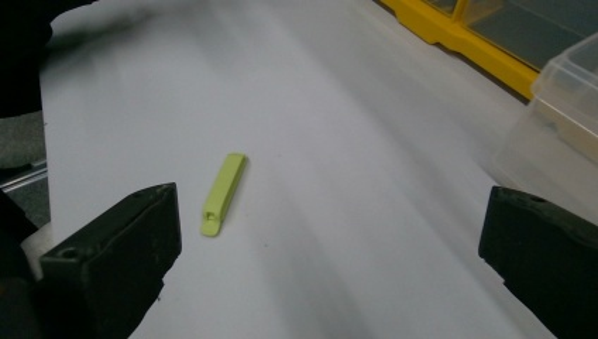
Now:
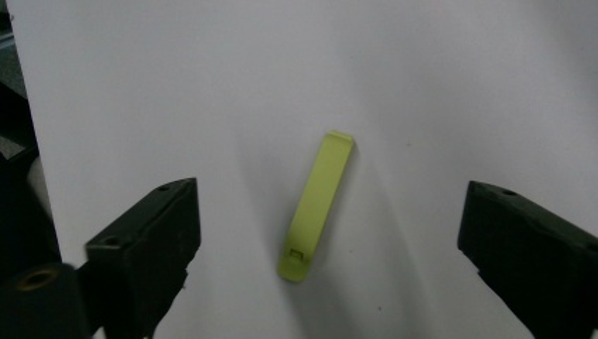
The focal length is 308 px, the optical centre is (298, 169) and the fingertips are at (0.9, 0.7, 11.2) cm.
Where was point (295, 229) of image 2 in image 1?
[208, 203]
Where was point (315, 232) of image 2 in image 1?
[220, 201]
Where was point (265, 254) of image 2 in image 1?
[192, 225]
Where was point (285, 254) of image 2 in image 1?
[203, 218]
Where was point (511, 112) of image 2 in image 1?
[335, 131]
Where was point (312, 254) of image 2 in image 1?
[220, 215]
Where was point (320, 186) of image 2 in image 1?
[223, 177]
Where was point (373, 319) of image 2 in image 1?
[263, 253]
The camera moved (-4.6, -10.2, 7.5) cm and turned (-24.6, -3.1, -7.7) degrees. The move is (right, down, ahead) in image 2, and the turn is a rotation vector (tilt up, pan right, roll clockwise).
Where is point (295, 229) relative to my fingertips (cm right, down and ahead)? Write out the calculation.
Match in image 1: (208, 203)
Lens distortion: small
Corrected for the turn = (208, 203) rotated by (24.6, 3.1, 7.7) degrees = (227, 56)
Shift in y = 56 - 229 = -173 px
Pixels from centre = 56 - 169 = -113 px
Depth = (focal length · move down - pixels from centre · move ahead) / shift = (308 · (-10.2) - (-113) · 7.5) / (-173) = (-3141.6 - (-847.5)) / (-173) = -2294.1 / (-173) = 13.3 cm
Right of the camera = (x - centre x) · depth / focal length = (295 - 298) · 13.3 / 308 = -0.1 cm
Down from the camera = (y - centre y) · depth / focal length = (229 - 169) · 13.3 / 308 = 2.6 cm
From the fingertips = (right, down, depth) - fingertips = (-0.1, 2.6, 13.3) - (0.9, 0.7, 11.2) = (-1.0, 1.9, 2.1) cm
Would the fingertips close on that exact spot? no
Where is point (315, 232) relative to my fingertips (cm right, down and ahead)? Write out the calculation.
Match in image 1: (220, 201)
Lens distortion: small
Corrected for the turn = (220, 201) rotated by (24.6, 3.1, 7.7) degrees = (239, 55)
Shift in y = 55 - 232 = -177 px
Pixels from centre = 55 - 169 = -114 px
Depth = (focal length · move down - pixels from centre · move ahead) / shift = (308 · (-10.2) - (-114) · 7.5) / (-177) = (-3141.6 - (-855)) / (-177) = -2286.6 / (-177) = 12.9 cm
Right of the camera = (x - centre x) · depth / focal length = (315 - 298) · 12.9 / 308 = 0.7 cm
Down from the camera = (y - centre y) · depth / focal length = (232 - 169) · 12.9 / 308 = 2.6 cm
From the fingertips = (right, down, depth) - fingertips = (0.7, 2.6, 12.9) - (0.9, 0.7, 11.2) = (-0.2, 1.9, 1.7) cm
Would the fingertips close on that exact spot? no
